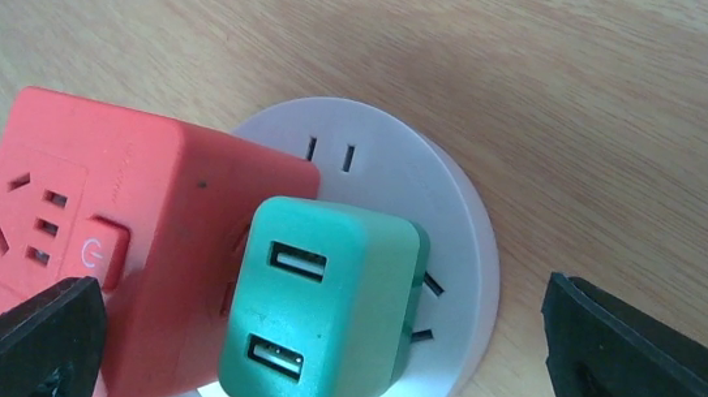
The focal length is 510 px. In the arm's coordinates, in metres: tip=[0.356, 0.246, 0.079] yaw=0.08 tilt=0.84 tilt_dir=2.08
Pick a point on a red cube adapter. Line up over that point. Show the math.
Red cube adapter: at (136, 199)
Going straight down, the gripper lands at: (322, 305)
Error right in the image ≈ -0.033 m
Error up in the image ≈ 0.020 m
Image right, in the arm's axes = (cos(yaw), sin(yaw)) = (cos(0.08), sin(0.08)) = (0.997, 0.080)
Image up, in the arm's axes = (-sin(yaw), cos(yaw)) = (-0.080, 0.997)
Move = error right × image right + error up × image up = -0.033 × (0.997, 0.080) + 0.020 × (-0.080, 0.997) = (-0.035, 0.017) m
Target = tip + move = (0.356, 0.246) + (-0.035, 0.017) = (0.321, 0.263) m
Length of the move = √((-0.035)² + 0.017²) = 0.039 m
Lined up to begin with (within 0.02 m)? 0.039 ≥ 0.02, so no
